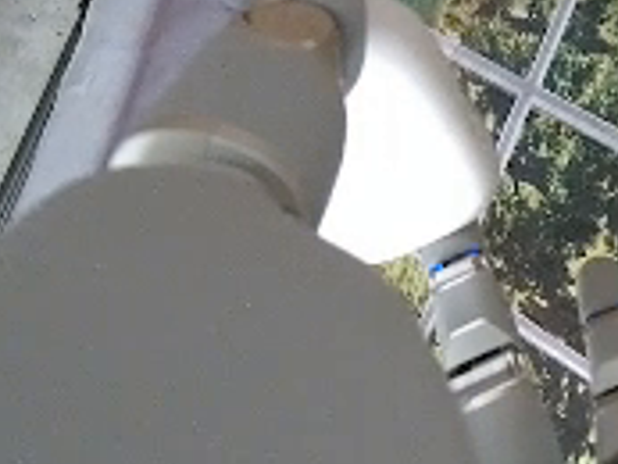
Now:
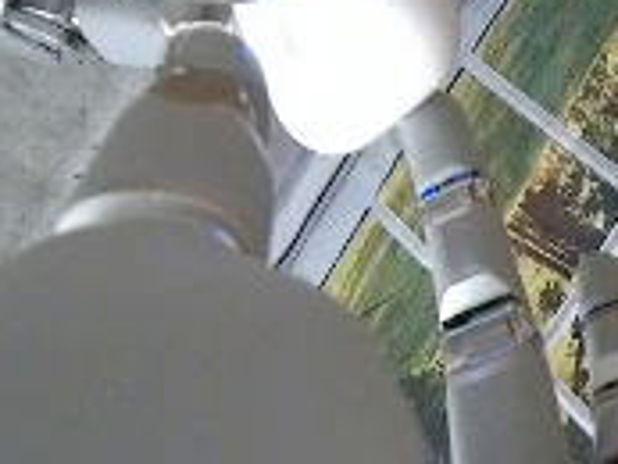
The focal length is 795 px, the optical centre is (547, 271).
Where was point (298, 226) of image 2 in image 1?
hidden
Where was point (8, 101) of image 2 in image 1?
out of view
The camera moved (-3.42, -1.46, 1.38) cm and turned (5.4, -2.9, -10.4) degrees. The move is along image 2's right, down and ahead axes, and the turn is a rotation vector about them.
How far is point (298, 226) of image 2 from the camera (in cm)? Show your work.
Same point in image 1: hidden, so can't triangulate
Depth by eye ~ 67.8 cm
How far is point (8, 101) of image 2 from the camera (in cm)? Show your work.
Same point in image 1: out of view, so can't triangulate
Depth by eye ~ 75.9 cm
